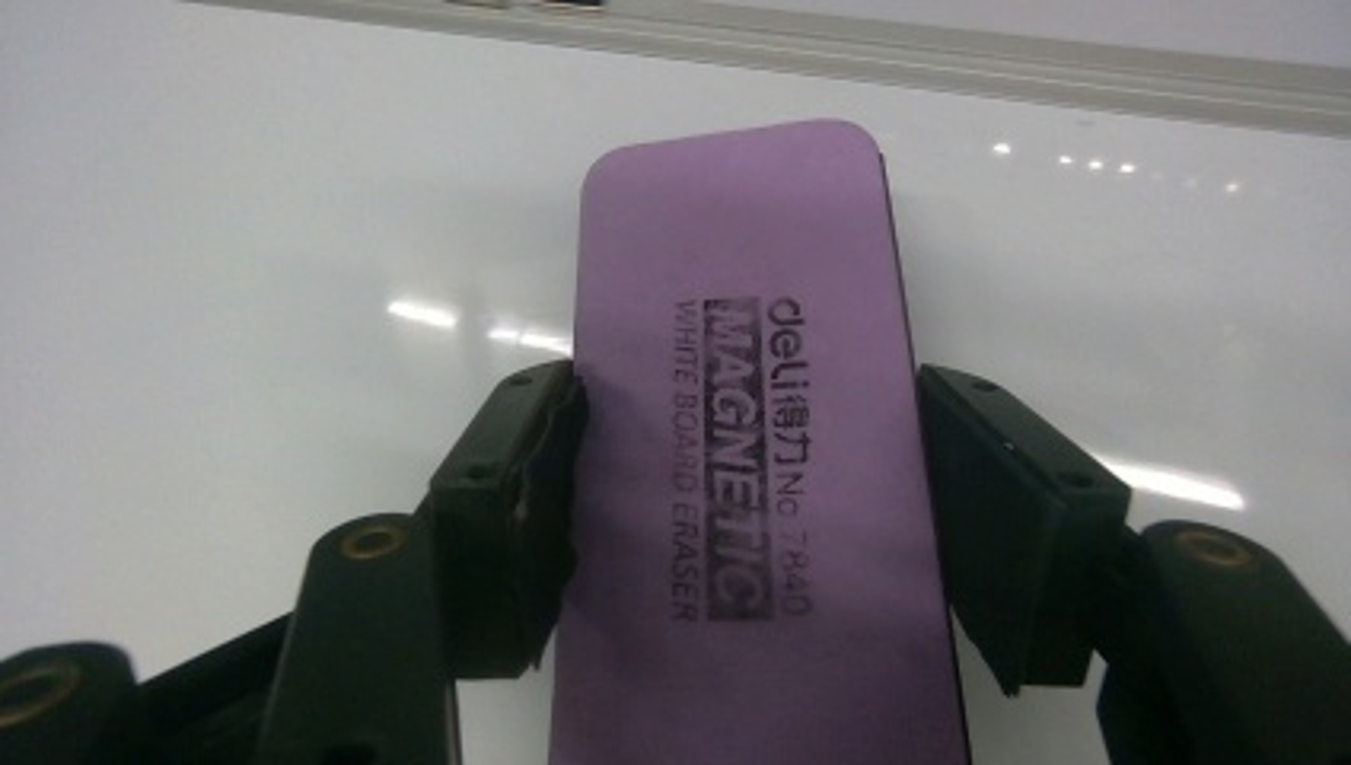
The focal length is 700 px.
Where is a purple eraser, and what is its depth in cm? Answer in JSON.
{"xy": [756, 639], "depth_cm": 7.8}
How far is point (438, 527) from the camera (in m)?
0.068
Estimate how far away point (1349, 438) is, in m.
0.121
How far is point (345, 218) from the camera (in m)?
0.157
